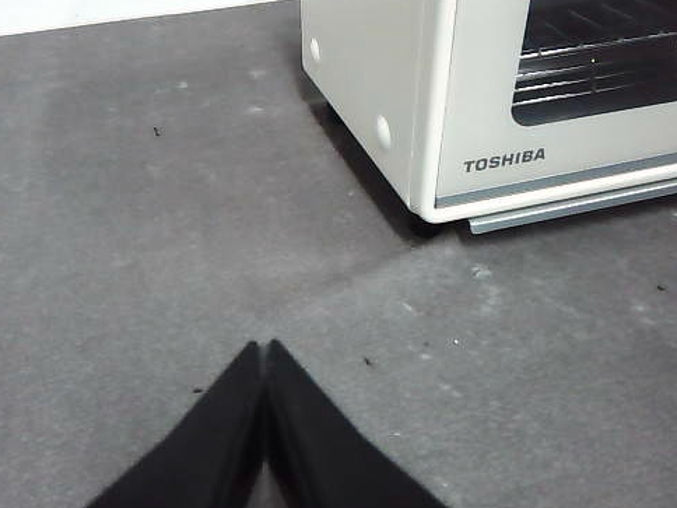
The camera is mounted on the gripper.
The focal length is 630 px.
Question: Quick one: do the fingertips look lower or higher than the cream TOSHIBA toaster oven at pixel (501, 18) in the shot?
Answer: lower

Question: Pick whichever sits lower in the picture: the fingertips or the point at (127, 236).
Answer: the fingertips

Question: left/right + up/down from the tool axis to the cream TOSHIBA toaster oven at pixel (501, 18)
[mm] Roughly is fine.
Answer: right by 94 millimeters, up by 51 millimeters

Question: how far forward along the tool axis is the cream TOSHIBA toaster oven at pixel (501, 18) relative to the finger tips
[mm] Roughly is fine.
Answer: about 161 millimeters

